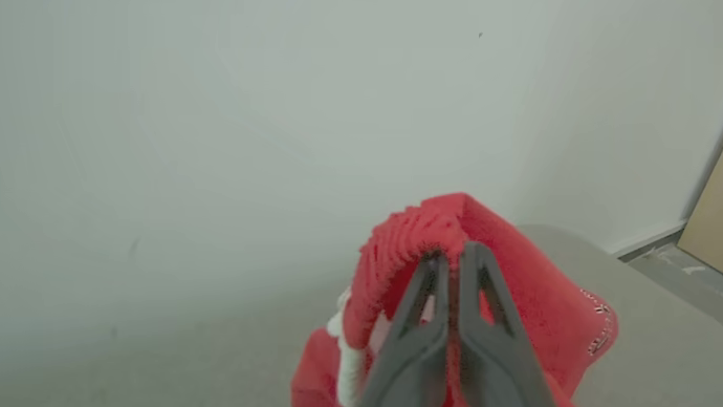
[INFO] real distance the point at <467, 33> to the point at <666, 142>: 63.5 cm
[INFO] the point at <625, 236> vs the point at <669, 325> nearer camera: The point at <669, 325>
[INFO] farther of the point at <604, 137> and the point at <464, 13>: The point at <604, 137>
